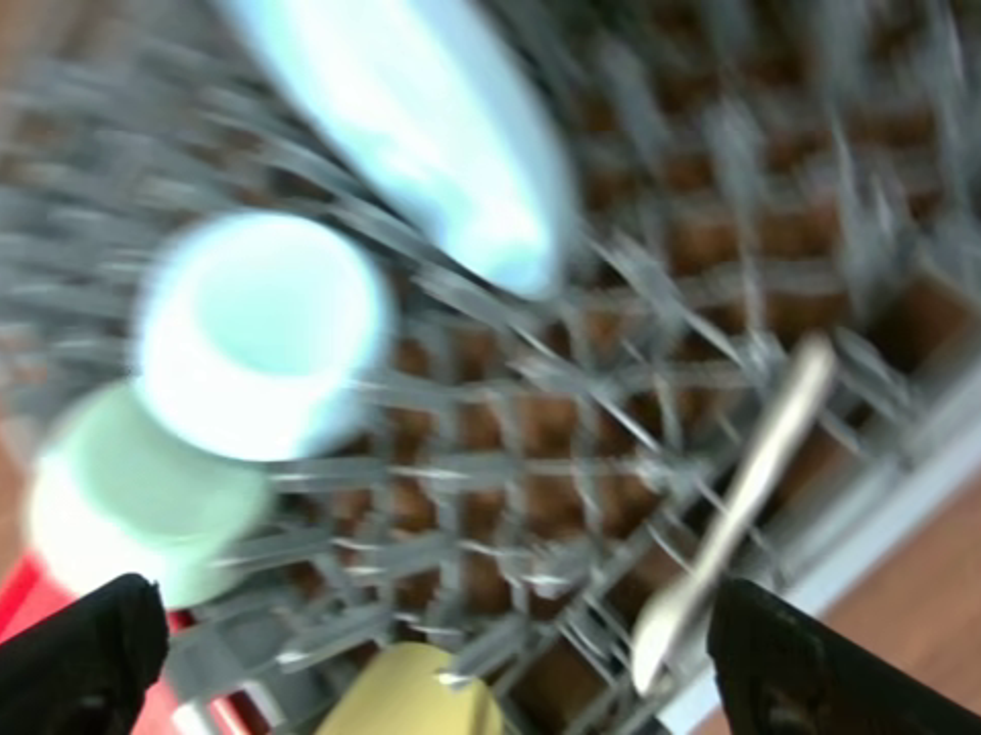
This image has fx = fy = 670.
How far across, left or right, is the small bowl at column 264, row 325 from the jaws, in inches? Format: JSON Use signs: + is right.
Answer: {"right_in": -2.8}
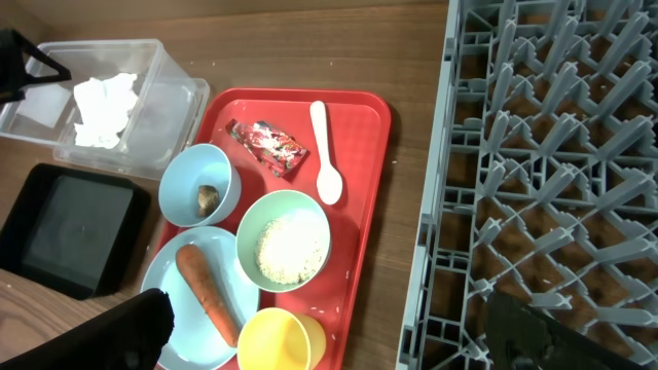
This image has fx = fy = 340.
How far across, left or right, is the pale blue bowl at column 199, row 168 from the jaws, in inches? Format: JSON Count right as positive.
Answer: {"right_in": -7.2}
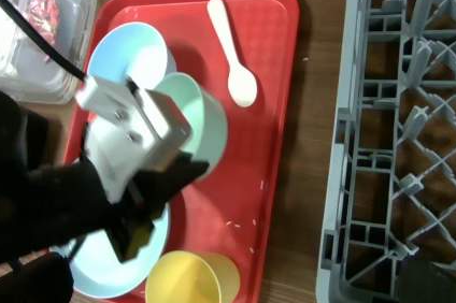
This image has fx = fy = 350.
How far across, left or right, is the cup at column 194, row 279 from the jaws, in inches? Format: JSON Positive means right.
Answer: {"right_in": -1.6}
